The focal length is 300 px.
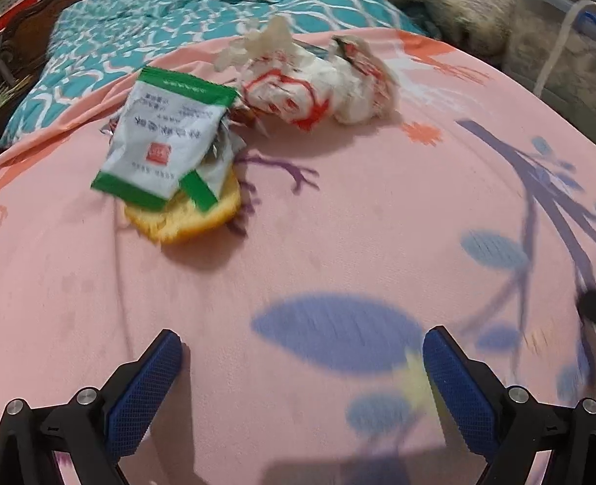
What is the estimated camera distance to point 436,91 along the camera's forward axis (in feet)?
0.854

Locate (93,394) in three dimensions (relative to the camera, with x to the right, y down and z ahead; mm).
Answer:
(-59, 43, 62)

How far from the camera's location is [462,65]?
0.333 m

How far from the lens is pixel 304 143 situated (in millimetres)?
195

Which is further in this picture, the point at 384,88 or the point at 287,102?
the point at 384,88

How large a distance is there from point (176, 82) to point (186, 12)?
2.640 feet

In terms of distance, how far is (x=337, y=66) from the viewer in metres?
0.177

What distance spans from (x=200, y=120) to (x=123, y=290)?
0.104 m

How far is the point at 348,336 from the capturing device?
11.7cm

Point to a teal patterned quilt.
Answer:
(176,6)

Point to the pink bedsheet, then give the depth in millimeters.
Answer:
[312,266], 137 millimeters

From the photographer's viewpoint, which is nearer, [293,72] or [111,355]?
[111,355]

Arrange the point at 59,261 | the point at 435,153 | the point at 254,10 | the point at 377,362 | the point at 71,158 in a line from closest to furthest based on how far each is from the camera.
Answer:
the point at 377,362 → the point at 59,261 → the point at 435,153 → the point at 71,158 → the point at 254,10

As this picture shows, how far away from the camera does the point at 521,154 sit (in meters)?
0.195

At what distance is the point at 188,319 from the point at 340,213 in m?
0.093

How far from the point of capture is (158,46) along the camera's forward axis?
0.463 m

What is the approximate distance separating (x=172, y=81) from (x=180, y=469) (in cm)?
20.2

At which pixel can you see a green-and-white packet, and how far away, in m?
(164,139), 0.151 m

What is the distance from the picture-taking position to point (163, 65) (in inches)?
11.73

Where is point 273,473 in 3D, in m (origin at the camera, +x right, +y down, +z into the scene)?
(-0.009, 0.084, 0.084)
